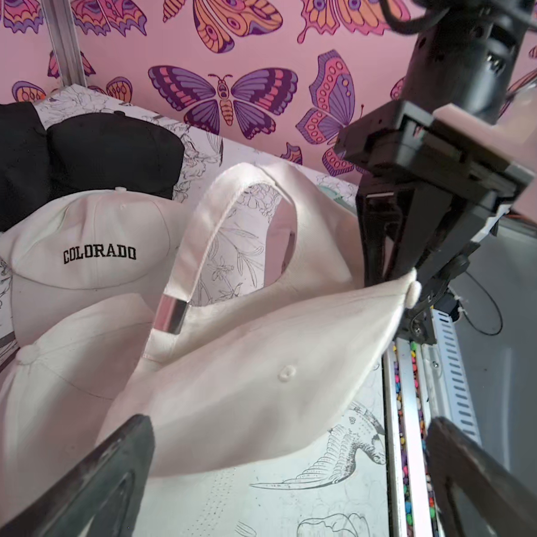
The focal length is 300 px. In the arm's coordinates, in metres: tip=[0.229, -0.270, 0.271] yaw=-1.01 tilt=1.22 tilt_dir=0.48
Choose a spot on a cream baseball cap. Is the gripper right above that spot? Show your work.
Cream baseball cap: pixel (92, 249)
Where the gripper would land: (226, 515)
Offset right in the picture ~ -0.197 m
Offset up in the picture ~ 0.229 m
Picture right, in the arm's axes = (cos(yaw), sin(yaw)) = (cos(-1.01), sin(-1.01)) = (0.532, -0.847)
Picture up, in the arm's axes = (-sin(yaw), cos(yaw)) = (0.847, 0.532)
Move = offset right * picture right + offset up * picture up = -0.197 * (0.532, -0.847) + 0.229 * (0.847, 0.532) = (0.089, 0.289) m
Target = tip + move = (0.229, -0.270) + (0.089, 0.289) = (0.318, 0.019) m
Length of the move = sqrt(0.089**2 + 0.289**2) = 0.302 m
Lined up (within 0.02 m)? 0.302 >= 0.02, so no
